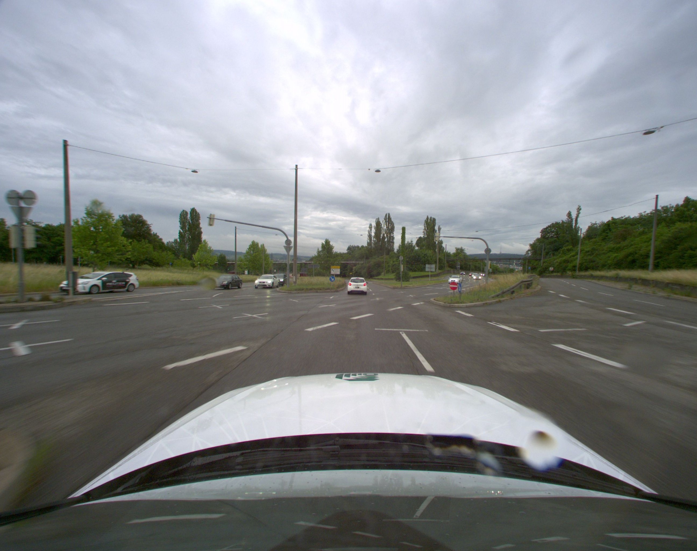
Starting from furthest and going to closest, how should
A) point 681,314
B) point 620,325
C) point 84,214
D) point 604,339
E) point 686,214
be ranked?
point 686,214, point 84,214, point 681,314, point 620,325, point 604,339

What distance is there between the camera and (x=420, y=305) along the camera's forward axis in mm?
14325

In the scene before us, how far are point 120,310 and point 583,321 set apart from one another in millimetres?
16546

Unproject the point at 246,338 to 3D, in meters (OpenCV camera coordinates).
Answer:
(-2.55, 1.53, 6.25)

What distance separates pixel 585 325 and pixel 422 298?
11.8 meters

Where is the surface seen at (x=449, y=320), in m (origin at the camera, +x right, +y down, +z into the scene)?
(3.39, 1.63, 9.21)

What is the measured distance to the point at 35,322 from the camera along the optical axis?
7.55 meters

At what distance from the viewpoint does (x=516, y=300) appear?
14577 millimetres

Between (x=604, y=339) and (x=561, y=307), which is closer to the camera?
(x=604, y=339)

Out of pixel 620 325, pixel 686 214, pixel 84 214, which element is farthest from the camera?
pixel 686 214

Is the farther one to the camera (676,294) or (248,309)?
(676,294)

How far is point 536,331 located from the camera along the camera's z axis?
23.9ft

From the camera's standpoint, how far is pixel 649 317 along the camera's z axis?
29.8ft

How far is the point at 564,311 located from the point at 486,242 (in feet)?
52.4

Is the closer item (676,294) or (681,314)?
(681,314)

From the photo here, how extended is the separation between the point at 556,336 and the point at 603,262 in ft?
214

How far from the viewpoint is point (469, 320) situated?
9.29 metres

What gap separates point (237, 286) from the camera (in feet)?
87.1

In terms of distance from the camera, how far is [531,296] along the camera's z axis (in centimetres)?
1565

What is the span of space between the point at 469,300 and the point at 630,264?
5028 cm

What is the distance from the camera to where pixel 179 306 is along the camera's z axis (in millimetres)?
11697

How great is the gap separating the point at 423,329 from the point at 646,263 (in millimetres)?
52296

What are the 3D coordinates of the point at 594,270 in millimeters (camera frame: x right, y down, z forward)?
(48898, -609, 52897)
